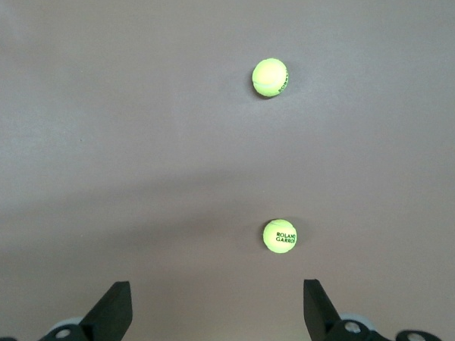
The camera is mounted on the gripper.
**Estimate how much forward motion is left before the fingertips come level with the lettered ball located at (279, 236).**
405 mm

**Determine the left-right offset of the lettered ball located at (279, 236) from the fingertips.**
right 99 mm

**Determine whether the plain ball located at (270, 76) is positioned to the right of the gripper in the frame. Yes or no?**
yes

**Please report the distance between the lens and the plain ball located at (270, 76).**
526 mm

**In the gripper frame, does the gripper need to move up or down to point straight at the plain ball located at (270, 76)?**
up

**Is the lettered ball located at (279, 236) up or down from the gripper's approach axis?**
down

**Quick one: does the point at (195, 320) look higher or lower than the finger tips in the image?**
lower

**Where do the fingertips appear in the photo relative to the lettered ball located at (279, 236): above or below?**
below

